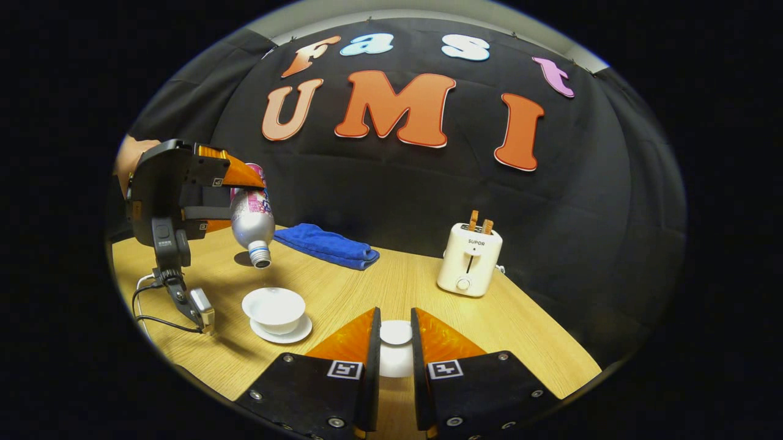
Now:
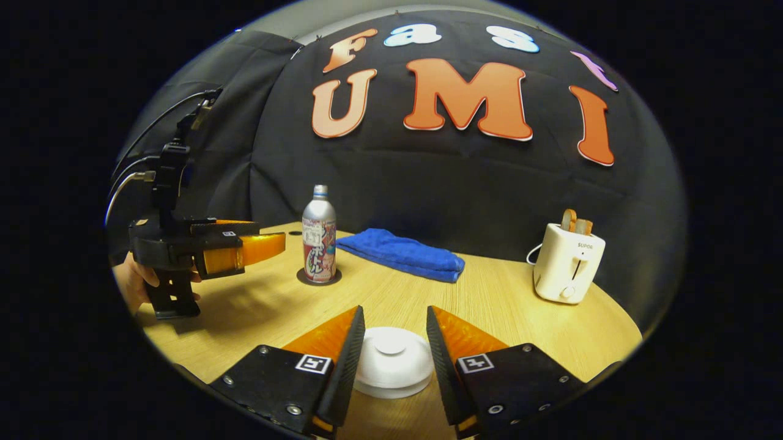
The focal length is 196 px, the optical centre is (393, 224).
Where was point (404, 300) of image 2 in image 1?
[311, 281]
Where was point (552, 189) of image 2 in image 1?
[464, 191]
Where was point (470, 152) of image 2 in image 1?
[388, 158]
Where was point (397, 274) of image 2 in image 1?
[315, 261]
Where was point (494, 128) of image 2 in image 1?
[411, 136]
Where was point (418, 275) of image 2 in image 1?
[332, 262]
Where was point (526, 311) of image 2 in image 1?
[424, 300]
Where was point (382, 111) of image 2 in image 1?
[320, 118]
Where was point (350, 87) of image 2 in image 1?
[299, 94]
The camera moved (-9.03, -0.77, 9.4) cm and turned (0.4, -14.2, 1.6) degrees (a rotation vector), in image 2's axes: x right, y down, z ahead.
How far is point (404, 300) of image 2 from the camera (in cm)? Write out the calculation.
Same point in image 1: (311, 281)
Lens distortion: too large to triangulate
Estimated depth: about 33.2 cm
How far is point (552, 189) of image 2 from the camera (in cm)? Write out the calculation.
Same point in image 1: (464, 191)
Lens distortion: too large to triangulate
Estimated depth: about 40.0 cm
